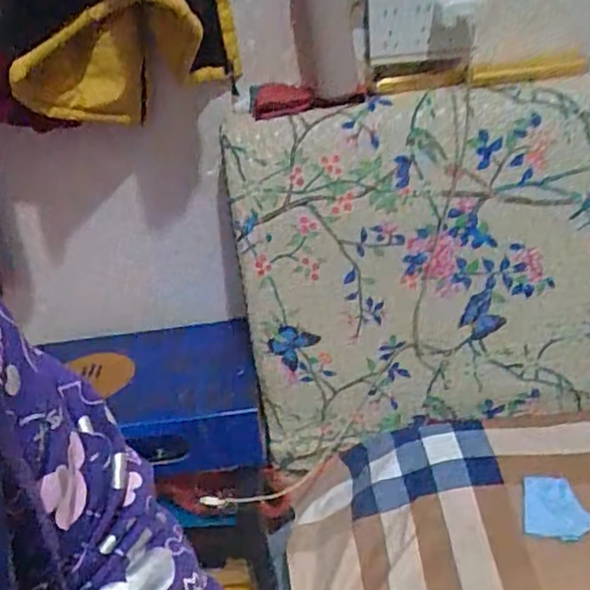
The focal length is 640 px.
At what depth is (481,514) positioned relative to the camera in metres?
0.837

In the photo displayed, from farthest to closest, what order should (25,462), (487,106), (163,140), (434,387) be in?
(163,140) > (434,387) > (487,106) > (25,462)

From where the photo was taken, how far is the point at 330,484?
987 mm

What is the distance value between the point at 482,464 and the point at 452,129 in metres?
0.442

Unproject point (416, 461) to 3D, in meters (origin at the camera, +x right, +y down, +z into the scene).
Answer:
(0.170, 0.234, 0.913)

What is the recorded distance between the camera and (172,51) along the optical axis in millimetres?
858

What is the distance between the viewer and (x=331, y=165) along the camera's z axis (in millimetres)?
829

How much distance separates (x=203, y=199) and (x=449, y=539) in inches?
23.28

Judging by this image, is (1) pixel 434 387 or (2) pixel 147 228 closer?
(1) pixel 434 387

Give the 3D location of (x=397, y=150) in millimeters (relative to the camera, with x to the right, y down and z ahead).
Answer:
(128, -181, 810)

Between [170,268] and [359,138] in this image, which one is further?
[170,268]

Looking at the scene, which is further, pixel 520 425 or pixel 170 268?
pixel 170 268

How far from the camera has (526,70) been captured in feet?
2.621

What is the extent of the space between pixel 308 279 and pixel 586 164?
376mm

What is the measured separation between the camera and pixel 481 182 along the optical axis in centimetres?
81.6

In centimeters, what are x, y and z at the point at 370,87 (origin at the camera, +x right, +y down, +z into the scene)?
(9.9, -27.1, 84.0)

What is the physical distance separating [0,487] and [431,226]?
0.702 meters

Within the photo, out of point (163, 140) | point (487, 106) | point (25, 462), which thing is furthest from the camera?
point (163, 140)

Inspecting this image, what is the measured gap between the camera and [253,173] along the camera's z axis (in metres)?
0.851

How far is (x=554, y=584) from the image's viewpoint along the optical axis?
750 mm

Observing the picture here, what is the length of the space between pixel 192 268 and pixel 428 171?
17.30 inches

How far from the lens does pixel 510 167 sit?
2.653 feet

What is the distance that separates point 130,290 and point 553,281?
719 mm
